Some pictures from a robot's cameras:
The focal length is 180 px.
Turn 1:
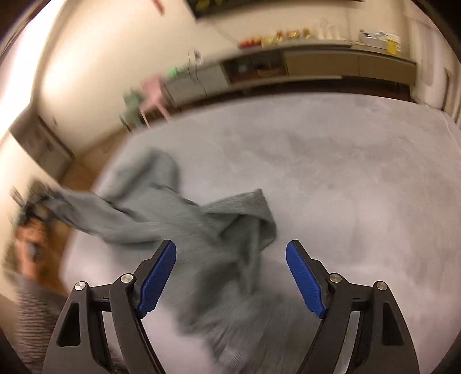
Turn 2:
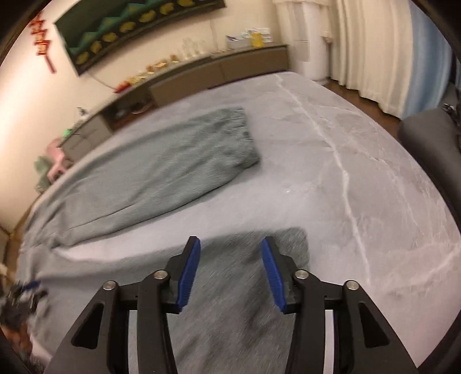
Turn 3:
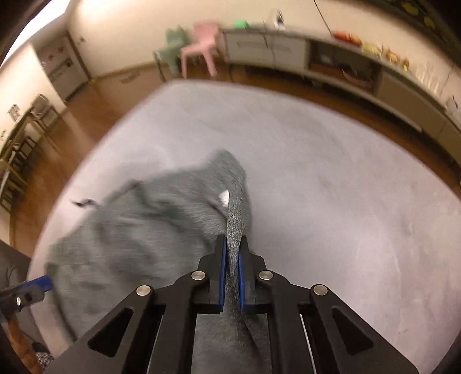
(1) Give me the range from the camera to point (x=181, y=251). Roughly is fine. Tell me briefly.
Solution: Approximately 15 centimeters.
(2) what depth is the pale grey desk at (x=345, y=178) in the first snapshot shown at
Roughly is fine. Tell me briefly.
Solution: 27 centimeters, roughly.
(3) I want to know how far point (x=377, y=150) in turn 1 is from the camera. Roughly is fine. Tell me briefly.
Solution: Its depth is about 27 centimeters.
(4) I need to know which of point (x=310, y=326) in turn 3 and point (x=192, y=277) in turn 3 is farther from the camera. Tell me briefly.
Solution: The farther one is point (x=192, y=277) in turn 3.
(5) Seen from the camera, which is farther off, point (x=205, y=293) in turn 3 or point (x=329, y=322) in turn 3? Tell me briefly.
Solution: The more distant is point (x=205, y=293) in turn 3.
